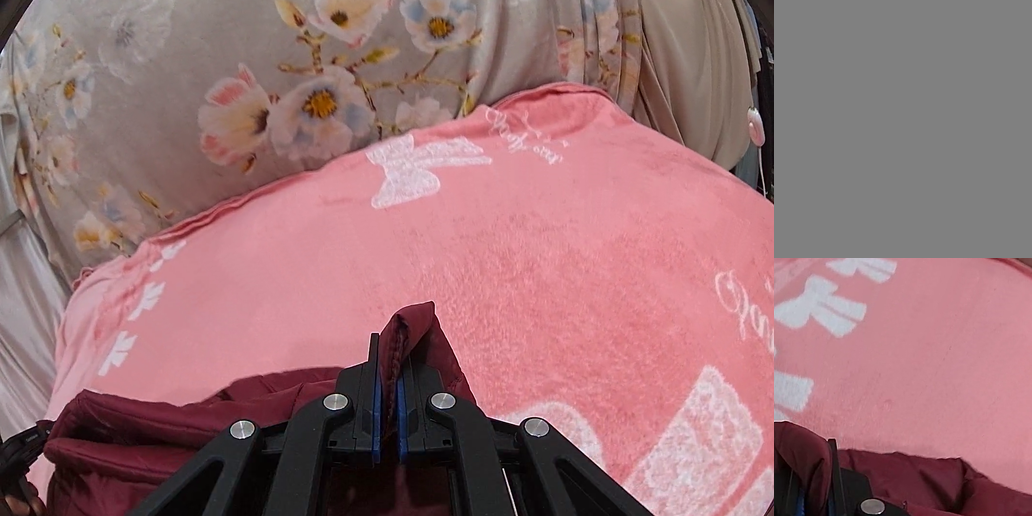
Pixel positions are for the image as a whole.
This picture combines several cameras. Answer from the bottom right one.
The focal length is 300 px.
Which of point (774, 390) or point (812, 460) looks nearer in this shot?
point (812, 460)

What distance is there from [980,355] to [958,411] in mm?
101

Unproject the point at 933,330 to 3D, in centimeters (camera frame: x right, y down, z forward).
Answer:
(3.8, -6.5, 35.2)

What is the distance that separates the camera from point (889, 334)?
0.32 m

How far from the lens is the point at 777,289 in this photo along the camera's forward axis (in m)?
0.31

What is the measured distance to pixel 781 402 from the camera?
21.3cm

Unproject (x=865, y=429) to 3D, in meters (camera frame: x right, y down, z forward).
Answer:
(-0.028, 0.032, 0.227)

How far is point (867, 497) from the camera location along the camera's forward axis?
82 mm

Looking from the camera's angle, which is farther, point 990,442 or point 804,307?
point 804,307

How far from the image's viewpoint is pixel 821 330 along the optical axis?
0.29 m

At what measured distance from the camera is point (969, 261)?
0.52 metres

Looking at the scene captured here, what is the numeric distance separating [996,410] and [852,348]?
0.16 metres

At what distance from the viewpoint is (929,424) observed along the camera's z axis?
0.834 feet

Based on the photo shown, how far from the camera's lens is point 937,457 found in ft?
0.77

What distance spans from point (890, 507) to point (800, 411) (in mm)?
157

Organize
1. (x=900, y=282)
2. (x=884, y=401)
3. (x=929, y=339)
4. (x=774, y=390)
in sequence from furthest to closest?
(x=900, y=282) → (x=929, y=339) → (x=884, y=401) → (x=774, y=390)

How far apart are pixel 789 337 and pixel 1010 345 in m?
0.28

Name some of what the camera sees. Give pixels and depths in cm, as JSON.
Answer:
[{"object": "pink blanket", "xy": [938, 356], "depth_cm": 32.2}]
